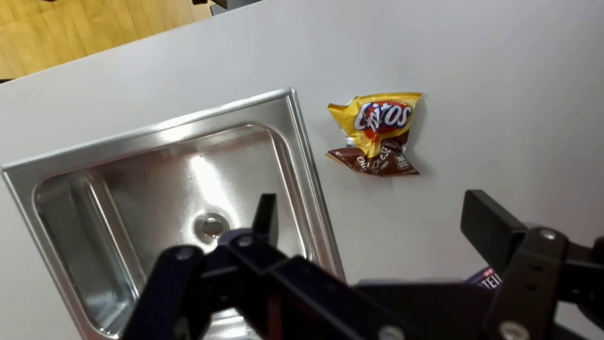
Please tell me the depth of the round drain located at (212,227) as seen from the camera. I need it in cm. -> ~61.8 cm
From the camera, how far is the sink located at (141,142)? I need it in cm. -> ~48.0 cm
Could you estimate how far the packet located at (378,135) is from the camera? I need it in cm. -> ~40.5 cm
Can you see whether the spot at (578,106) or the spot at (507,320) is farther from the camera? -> The spot at (578,106)
